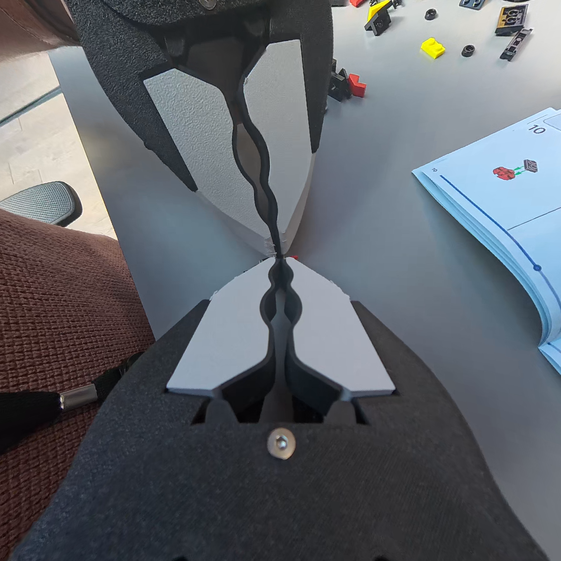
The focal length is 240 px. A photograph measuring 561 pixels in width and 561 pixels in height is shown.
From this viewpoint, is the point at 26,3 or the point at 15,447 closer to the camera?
the point at 15,447

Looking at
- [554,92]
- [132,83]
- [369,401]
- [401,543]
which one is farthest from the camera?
[554,92]

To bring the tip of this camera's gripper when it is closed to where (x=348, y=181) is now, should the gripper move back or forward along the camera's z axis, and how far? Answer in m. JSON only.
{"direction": "forward", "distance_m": 0.025}

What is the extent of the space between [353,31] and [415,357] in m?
0.267

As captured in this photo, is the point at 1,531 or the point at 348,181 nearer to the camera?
the point at 1,531

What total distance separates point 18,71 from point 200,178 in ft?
7.951

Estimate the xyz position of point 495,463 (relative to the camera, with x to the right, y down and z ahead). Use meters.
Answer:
(0.109, 0.093, 0.119)

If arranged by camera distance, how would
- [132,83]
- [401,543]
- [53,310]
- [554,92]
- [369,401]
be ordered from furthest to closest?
[554,92] → [53,310] → [132,83] → [369,401] → [401,543]

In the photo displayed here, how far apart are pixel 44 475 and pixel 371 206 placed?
8.70 inches

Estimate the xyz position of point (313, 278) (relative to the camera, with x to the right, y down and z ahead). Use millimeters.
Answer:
(15, -1, 109)

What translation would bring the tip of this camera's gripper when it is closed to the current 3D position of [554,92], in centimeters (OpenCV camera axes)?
(18.9, -11.9, 1.9)

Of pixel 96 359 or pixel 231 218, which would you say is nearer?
pixel 231 218

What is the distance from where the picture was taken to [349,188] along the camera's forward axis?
16.6cm

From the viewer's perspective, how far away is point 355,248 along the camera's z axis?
0.511 feet

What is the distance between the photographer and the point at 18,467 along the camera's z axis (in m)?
0.096

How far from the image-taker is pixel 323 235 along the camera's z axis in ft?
0.527

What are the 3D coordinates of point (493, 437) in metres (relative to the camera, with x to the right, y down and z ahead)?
(0.110, 0.081, 0.122)

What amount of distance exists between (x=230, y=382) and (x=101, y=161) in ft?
0.779

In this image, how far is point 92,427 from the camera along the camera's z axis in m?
0.055

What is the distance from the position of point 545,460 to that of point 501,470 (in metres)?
0.021

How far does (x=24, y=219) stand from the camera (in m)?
0.165

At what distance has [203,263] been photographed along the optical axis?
0.551 ft

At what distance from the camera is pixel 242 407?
72 mm

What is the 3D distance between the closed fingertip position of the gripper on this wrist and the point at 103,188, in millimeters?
170

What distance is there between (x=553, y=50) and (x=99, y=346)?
1.210 feet

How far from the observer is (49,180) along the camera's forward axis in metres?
1.185

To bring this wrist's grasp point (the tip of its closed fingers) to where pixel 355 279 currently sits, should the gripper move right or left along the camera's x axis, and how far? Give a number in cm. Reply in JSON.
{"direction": "right", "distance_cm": 4.8}
